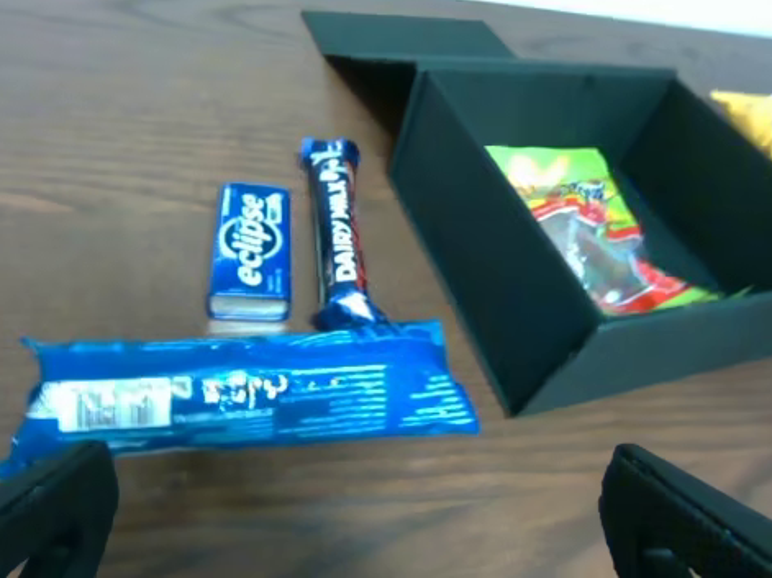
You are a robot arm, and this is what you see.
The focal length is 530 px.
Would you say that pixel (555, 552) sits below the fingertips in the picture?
Yes.
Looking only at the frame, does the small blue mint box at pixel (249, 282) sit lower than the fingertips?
No.
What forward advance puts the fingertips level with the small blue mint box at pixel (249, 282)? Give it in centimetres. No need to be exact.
Approximately 15 centimetres.
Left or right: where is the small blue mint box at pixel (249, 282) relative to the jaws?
Left.
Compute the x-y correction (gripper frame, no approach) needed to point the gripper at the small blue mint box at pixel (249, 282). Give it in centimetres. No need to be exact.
5 centimetres left and 4 centimetres down.
